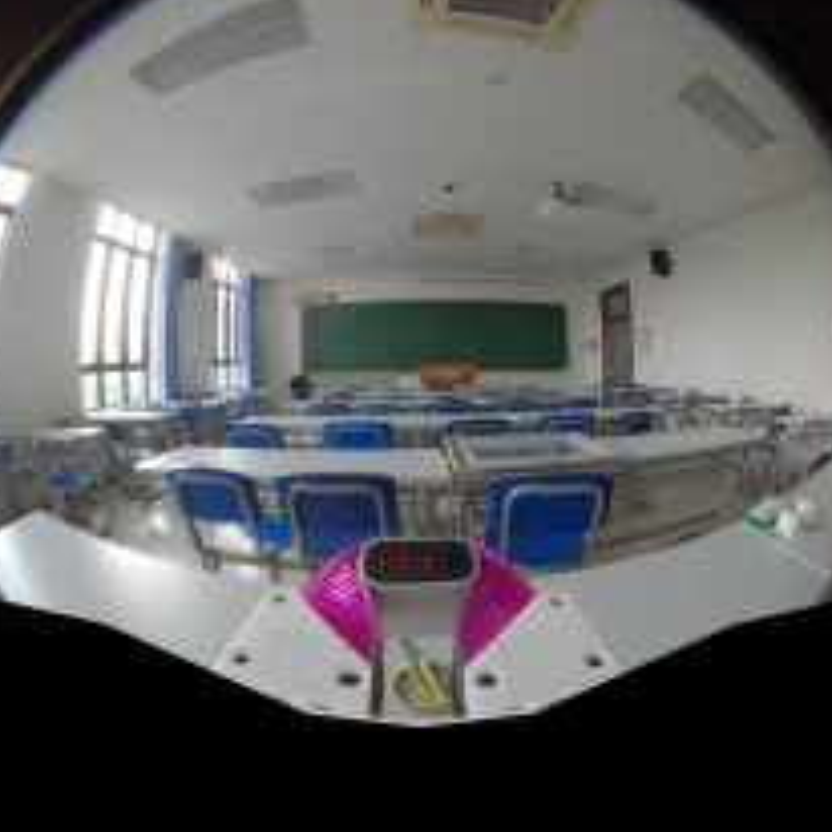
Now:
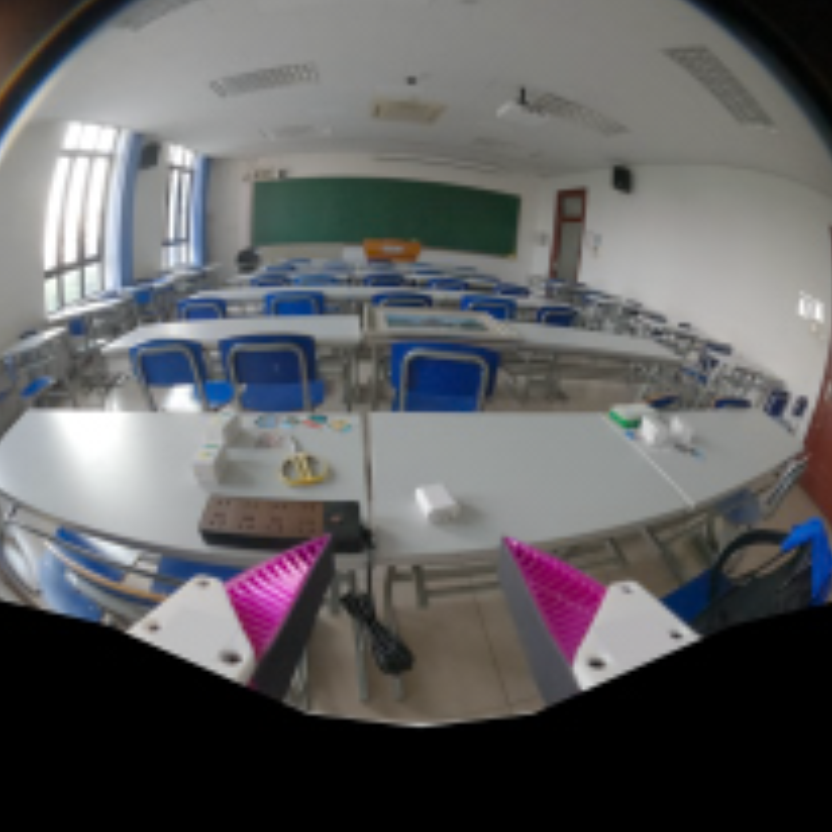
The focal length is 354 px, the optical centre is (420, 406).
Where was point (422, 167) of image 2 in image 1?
[467, 286]
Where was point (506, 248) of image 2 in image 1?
[559, 361]
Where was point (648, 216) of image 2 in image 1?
[691, 295]
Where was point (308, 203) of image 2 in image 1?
[359, 330]
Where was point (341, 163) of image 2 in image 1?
[388, 287]
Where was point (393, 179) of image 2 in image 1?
[441, 301]
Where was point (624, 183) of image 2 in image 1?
[663, 267]
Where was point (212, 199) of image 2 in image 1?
[261, 322]
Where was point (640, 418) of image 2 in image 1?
[777, 513]
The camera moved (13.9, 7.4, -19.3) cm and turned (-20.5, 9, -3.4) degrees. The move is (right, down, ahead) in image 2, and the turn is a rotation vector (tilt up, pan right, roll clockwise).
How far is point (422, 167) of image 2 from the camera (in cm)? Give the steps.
In image 1: (467, 286)
Lens distortion: too large to triangulate
Depth by eye ~ 611.2 cm
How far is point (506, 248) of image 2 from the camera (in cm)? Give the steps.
In image 1: (559, 361)
Lens distortion: too large to triangulate
Depth by eye ~ 727.6 cm
